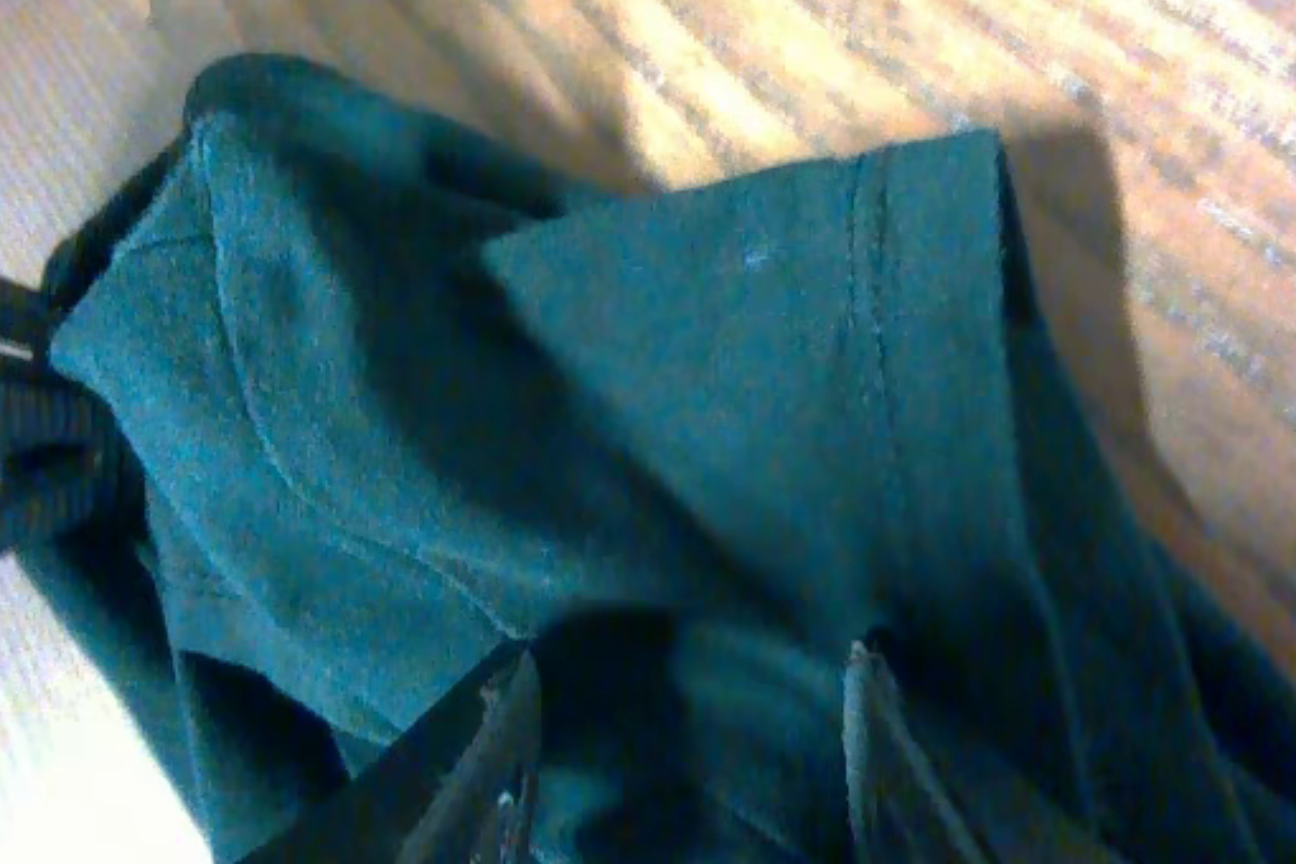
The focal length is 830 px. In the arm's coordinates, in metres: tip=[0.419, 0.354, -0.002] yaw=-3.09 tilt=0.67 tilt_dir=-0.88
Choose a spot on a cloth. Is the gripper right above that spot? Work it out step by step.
Cloth: pixel (667, 433)
Spot straight below the gripper: (715, 694)
Gap right in the image ≈ -0.004 m
Gap up in the image ≈ 0.031 m
Image right, in the arm's axes = (cos(yaw), sin(yaw)) = (cos(-3.09), sin(-3.09)) = (-0.999, -0.052)
Image up, in the arm's axes = (-sin(yaw), cos(yaw)) = (0.052, -0.999)
Move = gap right × image right + gap up × image up = -0.004 × (-0.999, -0.052) + 0.031 × (0.052, -0.999) = (0.006, -0.031) m
Target = tip + move = (0.419, 0.354) + (0.006, -0.031) = (0.425, 0.323) m
Distance to move = √(0.006² + (-0.031)²) = 0.032 m
Lined up (within 0.02 m)? 0.032 ≥ 0.02, so no
